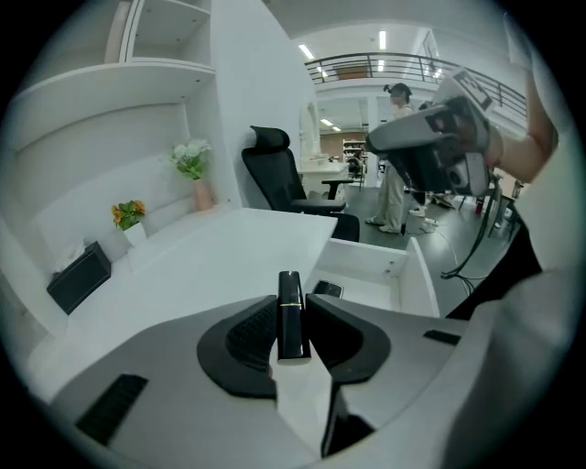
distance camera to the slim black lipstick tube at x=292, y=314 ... 0.100 m
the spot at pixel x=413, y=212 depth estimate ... 2.081 m
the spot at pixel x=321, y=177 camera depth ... 1.333 m
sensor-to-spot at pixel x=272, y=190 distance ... 0.810 m
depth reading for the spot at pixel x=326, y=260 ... 0.394 m
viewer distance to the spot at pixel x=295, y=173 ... 1.039 m
